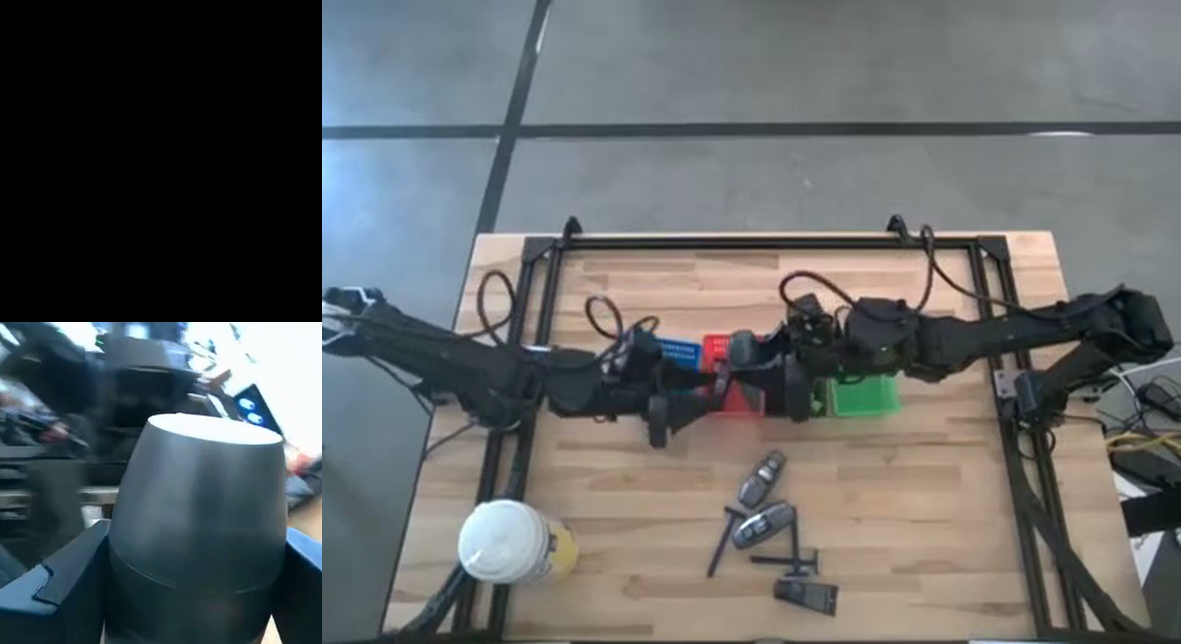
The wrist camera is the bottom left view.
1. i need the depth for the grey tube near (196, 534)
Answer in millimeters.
About 75 mm.
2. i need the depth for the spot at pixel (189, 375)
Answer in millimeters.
About 188 mm.
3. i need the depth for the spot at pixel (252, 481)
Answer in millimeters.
About 76 mm.
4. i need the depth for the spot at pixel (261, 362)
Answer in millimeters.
About 3356 mm.
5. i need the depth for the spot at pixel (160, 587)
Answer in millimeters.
About 78 mm.
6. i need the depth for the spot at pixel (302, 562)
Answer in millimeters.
About 77 mm.
